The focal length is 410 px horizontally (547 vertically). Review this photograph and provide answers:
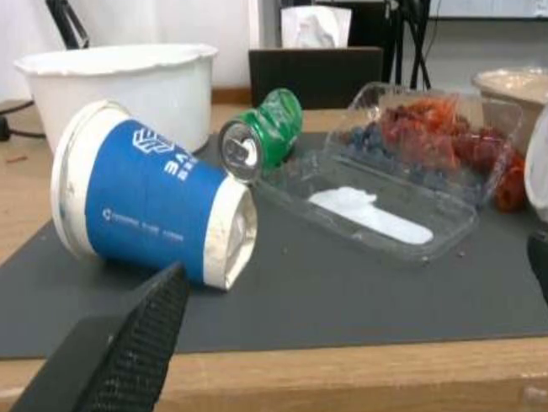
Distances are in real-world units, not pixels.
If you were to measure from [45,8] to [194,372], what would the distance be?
76.7 cm

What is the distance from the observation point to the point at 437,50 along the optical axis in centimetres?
265.2

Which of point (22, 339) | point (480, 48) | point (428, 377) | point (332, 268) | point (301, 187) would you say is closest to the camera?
point (428, 377)

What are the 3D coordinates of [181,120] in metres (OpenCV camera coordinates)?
(-0.106, -0.074, 0.495)

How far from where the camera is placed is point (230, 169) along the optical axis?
0.440 metres

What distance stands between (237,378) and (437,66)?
110.90 inches

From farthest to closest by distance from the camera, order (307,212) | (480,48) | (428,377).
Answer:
(480,48) > (307,212) > (428,377)

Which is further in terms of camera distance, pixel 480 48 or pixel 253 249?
pixel 480 48

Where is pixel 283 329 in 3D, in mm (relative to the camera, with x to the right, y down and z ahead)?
(6, 56, 249)

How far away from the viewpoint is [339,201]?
39.5 centimetres

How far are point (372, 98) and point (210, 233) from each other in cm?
29.6

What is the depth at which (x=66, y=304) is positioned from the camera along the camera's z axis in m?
0.287

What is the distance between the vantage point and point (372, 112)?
0.487 m

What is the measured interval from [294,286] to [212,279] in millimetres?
55

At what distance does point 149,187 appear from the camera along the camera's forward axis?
10.77 inches

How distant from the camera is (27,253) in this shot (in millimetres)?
347

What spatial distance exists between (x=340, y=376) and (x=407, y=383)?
36mm

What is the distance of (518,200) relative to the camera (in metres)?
0.354

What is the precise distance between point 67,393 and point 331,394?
0.159 m

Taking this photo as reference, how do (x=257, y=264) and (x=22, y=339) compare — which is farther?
(x=257, y=264)

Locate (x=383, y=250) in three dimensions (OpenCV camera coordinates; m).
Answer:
(0.084, 0.026, 0.305)

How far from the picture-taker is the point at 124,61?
0.617m
